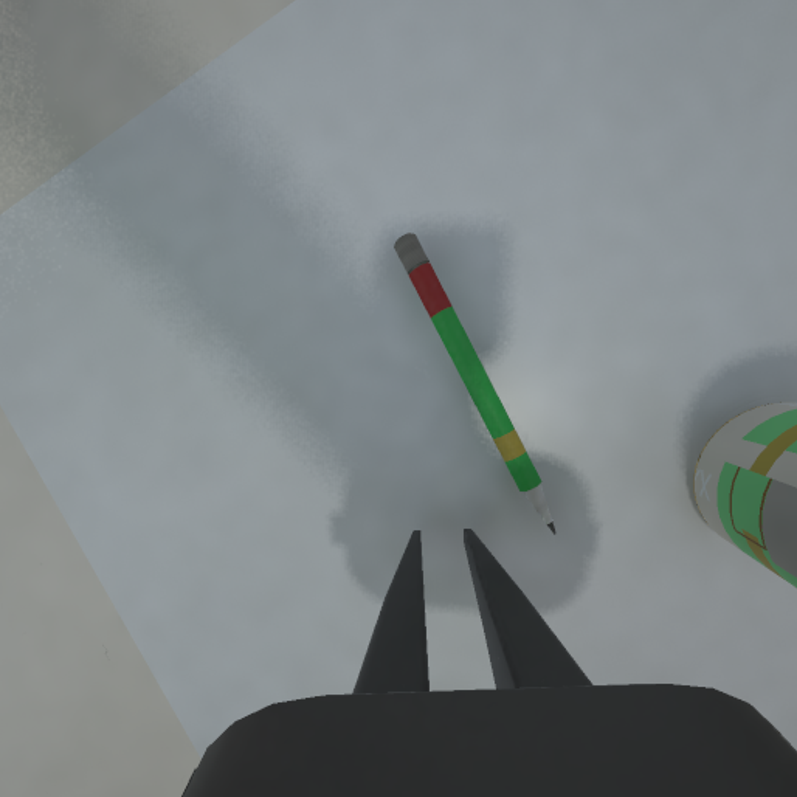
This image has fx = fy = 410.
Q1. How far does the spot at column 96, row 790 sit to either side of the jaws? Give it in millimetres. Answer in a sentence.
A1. The left/right gap between the gripper fingers and the spot at column 96, row 790 measures 174 millimetres to the left.

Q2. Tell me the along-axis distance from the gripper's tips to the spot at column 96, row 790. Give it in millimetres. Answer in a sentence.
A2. Along the gripper's pointing direction, the spot at column 96, row 790 lies ahead of the fingertips by 18 millimetres.

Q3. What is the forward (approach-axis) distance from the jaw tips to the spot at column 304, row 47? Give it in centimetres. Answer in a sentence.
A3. Counting only the direction the gripper points, the spot at column 304, row 47 is ahead of the jaw tips by 2.7 centimetres.

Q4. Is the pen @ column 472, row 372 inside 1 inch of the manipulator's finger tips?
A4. no

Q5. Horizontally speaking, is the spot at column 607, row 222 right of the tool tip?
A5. yes

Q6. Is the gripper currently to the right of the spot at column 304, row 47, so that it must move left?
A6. yes

